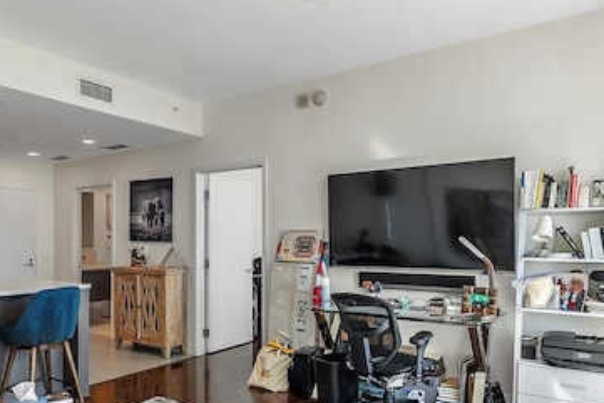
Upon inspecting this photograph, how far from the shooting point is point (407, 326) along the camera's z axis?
4.17m

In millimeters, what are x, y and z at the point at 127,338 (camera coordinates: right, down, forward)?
(-1961, 1541, 5414)

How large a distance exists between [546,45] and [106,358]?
4621mm

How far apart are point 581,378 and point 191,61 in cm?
347

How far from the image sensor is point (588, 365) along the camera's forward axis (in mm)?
3230

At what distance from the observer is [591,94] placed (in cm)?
367

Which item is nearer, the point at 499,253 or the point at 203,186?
the point at 499,253

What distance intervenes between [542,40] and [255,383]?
3.26m

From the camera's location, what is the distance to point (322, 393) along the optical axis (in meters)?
3.69

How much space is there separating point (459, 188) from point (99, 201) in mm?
5894

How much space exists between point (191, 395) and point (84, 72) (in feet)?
9.05

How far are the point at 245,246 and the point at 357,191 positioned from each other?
2087 millimetres

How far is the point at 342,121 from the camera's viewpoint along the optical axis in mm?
4593

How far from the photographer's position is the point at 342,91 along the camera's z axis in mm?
4614

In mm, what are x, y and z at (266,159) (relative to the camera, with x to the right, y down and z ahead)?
(-360, -386, 4967)

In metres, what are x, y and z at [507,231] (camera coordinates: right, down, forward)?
(1.37, 0.23, 3.75)

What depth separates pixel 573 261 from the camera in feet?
11.2

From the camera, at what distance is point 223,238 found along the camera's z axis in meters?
5.67

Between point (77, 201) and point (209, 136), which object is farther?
point (77, 201)

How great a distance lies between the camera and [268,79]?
474cm

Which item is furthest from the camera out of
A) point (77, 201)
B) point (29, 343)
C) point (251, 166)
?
point (77, 201)

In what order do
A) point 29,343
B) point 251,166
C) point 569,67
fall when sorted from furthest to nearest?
point 251,166 > point 569,67 > point 29,343
